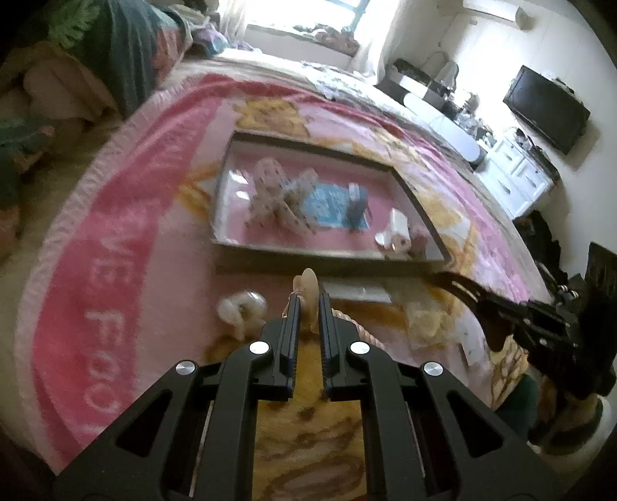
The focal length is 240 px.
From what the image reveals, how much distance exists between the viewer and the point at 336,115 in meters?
0.622

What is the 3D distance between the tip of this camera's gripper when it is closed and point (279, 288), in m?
0.094

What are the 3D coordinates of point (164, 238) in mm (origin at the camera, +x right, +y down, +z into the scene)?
(-148, -7, 212)

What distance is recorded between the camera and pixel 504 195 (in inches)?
48.29

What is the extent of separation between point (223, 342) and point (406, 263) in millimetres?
207

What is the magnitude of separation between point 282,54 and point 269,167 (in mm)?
2733

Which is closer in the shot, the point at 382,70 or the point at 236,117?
the point at 236,117

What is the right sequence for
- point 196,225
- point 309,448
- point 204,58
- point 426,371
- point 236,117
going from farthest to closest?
1. point 204,58
2. point 236,117
3. point 196,225
4. point 309,448
5. point 426,371

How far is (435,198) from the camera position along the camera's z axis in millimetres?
498

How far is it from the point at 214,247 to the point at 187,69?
0.889 metres

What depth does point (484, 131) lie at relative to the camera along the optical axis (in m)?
1.457

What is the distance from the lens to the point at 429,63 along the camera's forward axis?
2128 mm

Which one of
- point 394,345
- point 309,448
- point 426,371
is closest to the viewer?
point 426,371

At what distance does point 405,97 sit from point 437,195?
2.259 m

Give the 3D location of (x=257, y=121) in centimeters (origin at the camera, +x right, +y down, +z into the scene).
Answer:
(-10.6, -25.6, 43.7)

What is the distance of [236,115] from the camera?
1.416 ft

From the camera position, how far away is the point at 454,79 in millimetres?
1762

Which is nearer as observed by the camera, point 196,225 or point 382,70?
point 196,225

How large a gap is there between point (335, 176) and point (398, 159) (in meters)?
0.287

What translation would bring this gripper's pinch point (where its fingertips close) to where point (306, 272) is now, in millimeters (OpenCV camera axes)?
(-1, -20, 3)

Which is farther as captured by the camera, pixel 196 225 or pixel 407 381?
pixel 196 225

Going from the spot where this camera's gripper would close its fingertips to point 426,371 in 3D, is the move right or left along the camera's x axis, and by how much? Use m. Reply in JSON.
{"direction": "right", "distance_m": 0.039}

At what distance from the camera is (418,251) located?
311 millimetres

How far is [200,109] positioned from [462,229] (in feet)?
2.072

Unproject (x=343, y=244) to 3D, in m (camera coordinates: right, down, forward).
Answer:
(0.043, -0.002, 0.289)

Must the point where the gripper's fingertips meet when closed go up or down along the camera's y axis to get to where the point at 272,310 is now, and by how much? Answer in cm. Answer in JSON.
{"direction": "down", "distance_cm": 2.2}

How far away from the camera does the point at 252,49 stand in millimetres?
1760
